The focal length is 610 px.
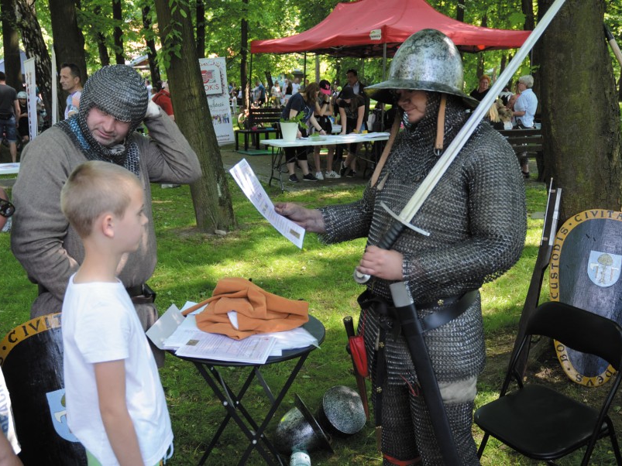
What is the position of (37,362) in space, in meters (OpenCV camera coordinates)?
(-0.96, 0.46, 2.14)

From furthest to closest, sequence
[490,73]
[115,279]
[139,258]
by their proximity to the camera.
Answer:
[490,73]
[139,258]
[115,279]

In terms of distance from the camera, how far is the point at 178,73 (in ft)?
20.3

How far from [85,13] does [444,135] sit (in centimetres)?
935

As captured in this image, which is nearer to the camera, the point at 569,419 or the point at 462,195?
the point at 462,195

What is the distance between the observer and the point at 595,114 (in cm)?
345

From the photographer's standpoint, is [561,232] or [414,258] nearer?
[414,258]

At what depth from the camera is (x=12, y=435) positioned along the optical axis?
2039 mm

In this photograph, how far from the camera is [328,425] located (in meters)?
3.25

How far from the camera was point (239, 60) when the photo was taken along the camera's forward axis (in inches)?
956

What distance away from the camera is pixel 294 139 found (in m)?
9.41

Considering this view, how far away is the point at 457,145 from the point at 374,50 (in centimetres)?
1145

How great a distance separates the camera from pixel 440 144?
6.88ft

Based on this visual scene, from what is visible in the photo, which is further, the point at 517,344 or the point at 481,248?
the point at 517,344

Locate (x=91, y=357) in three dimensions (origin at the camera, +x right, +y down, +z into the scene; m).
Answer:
(-0.56, 0.32, 1.55)

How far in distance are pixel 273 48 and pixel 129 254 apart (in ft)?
31.8

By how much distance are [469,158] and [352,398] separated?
1.73 meters

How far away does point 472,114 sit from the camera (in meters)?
2.04

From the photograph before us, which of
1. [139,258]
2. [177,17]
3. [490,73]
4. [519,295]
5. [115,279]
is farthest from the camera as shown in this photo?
[490,73]

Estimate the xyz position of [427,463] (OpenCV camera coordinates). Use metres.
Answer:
(0.44, 0.86, 2.27)

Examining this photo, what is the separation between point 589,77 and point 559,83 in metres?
0.15

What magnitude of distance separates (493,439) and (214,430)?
153cm

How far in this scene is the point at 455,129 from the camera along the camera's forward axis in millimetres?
2151
